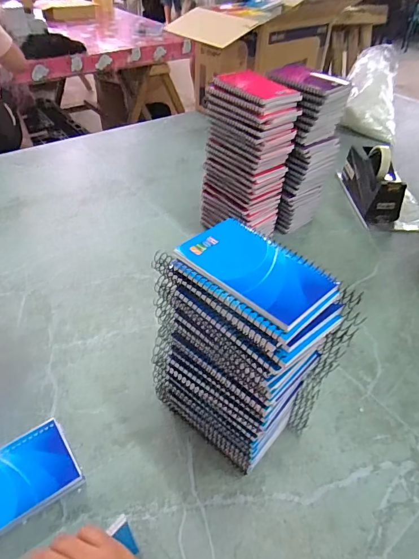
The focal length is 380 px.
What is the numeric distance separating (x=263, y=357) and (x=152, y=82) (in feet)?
8.244

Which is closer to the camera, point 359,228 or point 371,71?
point 359,228

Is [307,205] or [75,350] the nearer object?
[75,350]

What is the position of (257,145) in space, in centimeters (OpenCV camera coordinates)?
(8.0, -22.1, 62.2)

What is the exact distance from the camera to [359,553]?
0.397 meters

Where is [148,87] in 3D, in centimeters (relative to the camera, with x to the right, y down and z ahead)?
(-39.2, -122.9, 241.4)

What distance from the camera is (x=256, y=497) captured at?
1.414 ft

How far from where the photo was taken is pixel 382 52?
136.6cm

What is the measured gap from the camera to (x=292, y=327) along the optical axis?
0.290m

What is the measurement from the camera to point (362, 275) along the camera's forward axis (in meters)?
0.713

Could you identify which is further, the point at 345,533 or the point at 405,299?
the point at 405,299

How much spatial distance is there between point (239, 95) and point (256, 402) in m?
0.485

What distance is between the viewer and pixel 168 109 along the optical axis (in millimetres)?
2546

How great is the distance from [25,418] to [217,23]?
3.559 feet

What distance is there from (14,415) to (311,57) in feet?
4.209

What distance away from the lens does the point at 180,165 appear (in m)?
0.995

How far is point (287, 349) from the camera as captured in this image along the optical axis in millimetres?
304

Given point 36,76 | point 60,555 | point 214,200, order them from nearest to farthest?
point 60,555 → point 214,200 → point 36,76

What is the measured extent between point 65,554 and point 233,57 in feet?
3.950

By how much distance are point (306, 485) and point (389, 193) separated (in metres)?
0.630

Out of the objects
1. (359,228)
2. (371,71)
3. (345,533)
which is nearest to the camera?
(345,533)

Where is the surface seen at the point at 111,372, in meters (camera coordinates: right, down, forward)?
(-0.141, 0.134, 0.542)

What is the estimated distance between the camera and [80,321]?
61.3 centimetres
